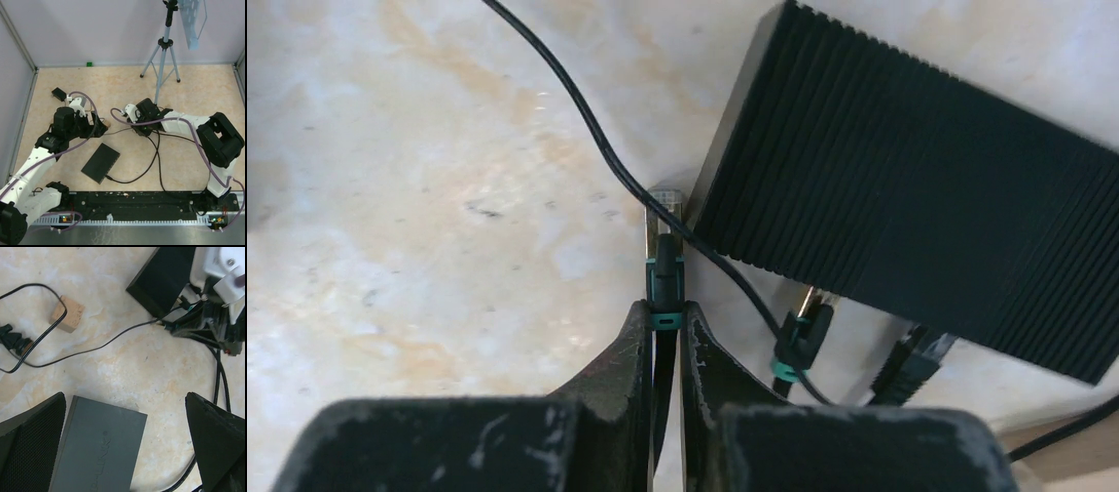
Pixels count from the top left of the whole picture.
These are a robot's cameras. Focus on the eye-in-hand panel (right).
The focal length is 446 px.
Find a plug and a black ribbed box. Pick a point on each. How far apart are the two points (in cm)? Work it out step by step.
Plug: pixel (665, 268), depth ~ 13.2 cm
Black ribbed box: pixel (915, 195), depth ~ 12.0 cm
Offset across the image ~ 7.1 cm
Depth offset = 13.2 - 12.0 = 1.2 cm
Straight-line distance = sqrt(offset across the image**2 + depth offset**2) = sqrt(7.1**2 + 1.2**2) = 7.2 cm
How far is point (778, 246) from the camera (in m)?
0.122
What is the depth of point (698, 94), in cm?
13.5
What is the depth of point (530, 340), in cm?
15.6
